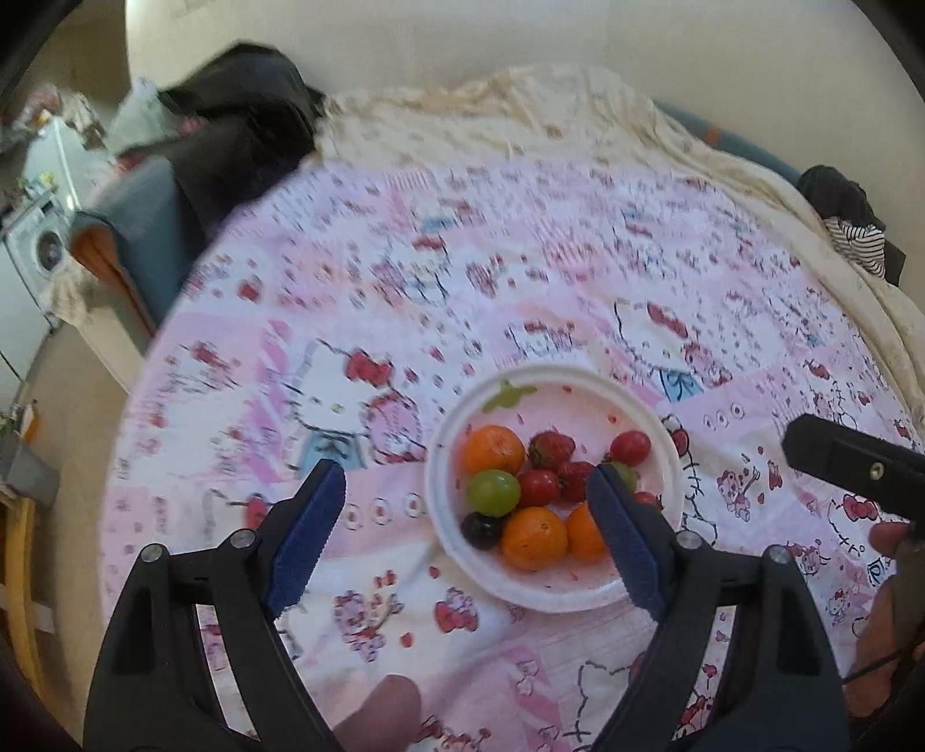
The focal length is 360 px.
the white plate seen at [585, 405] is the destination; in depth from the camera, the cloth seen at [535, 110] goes closer
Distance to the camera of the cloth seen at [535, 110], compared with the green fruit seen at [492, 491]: farther.
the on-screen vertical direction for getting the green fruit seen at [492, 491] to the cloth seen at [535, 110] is up
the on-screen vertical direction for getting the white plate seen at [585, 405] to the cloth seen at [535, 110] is up
